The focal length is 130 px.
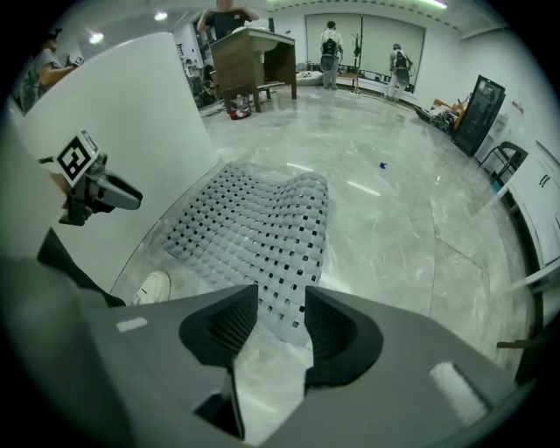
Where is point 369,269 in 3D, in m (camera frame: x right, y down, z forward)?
(0.192, 0.108, 0.249)

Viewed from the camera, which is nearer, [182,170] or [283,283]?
[283,283]

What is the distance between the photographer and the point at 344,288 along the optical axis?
236mm

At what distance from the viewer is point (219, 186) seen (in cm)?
37.5

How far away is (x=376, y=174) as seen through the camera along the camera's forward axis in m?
0.412

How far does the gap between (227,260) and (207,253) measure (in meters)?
0.060

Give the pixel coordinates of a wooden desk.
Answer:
(255, 62)

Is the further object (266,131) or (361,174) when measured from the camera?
(266,131)

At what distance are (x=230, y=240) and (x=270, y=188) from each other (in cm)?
19.8

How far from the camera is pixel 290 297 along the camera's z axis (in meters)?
0.199

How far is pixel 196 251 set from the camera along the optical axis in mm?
299

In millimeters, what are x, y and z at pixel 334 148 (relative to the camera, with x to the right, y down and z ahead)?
(231, -322, 521)

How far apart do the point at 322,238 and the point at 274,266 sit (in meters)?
0.108

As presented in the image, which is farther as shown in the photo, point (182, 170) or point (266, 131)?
point (266, 131)

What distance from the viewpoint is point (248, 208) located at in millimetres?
364

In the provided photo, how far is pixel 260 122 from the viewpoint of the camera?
31.33 inches

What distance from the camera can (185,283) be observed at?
0.857 feet

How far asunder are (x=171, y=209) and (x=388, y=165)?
2.903ft
